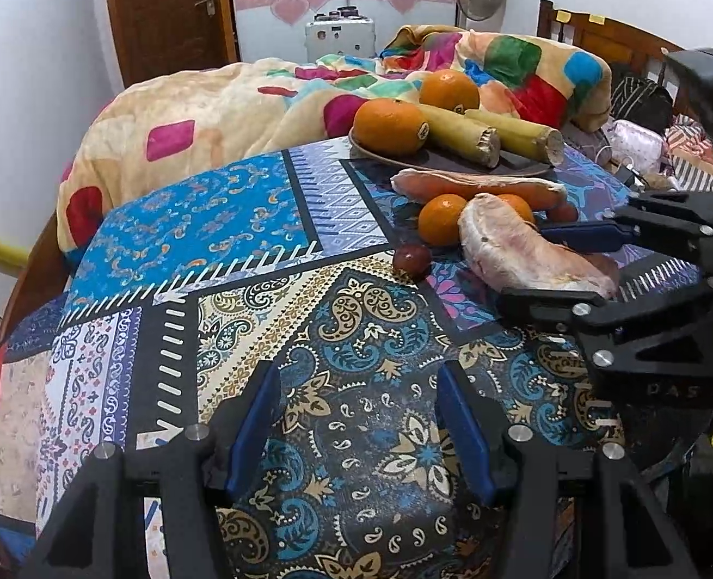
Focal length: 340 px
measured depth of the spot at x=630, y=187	53.5 cm
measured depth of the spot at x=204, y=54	184.4 cm
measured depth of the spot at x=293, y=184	26.5 cm
